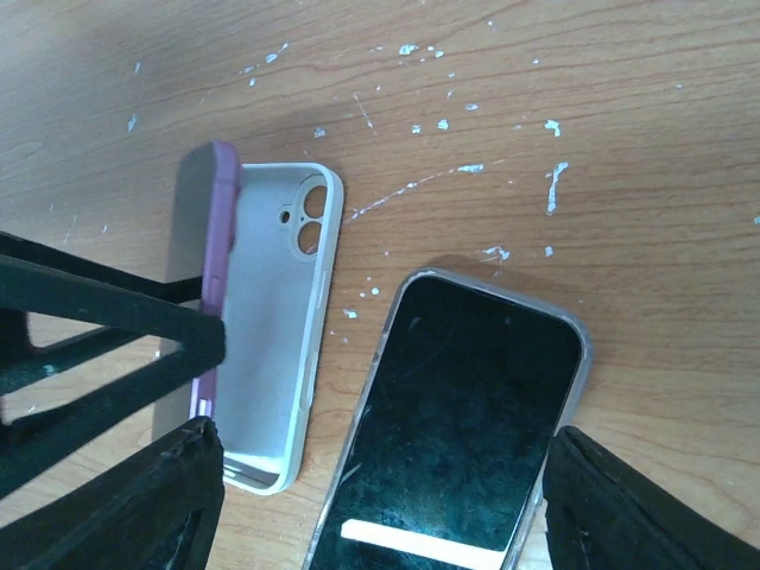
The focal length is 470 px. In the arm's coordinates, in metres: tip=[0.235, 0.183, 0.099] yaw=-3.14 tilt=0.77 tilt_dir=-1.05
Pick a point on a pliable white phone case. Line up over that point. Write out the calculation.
Pliable white phone case: pixel (278, 284)
Going straight down, the gripper lands at: (486, 406)
Offset right in the image ~ -0.103 m
Offset up in the image ~ 0.053 m
Image right, in the arm's axes = (cos(yaw), sin(yaw)) = (cos(-3.14), sin(-3.14)) = (-1.000, -0.002)
Image up, in the arm's axes = (-sin(yaw), cos(yaw)) = (0.002, -1.000)
Move = offset right * image right + offset up * image up = -0.103 * (-1.000, -0.002) + 0.053 * (0.002, -1.000) = (0.103, -0.053) m
New position = tip + move = (0.235, 0.183) + (0.103, -0.053) = (0.338, 0.130) m
Length of the move = sqrt(0.103**2 + (-0.053)**2) = 0.116 m
Lined up to begin with (within 0.02 m)? 0.116 >= 0.02, so no
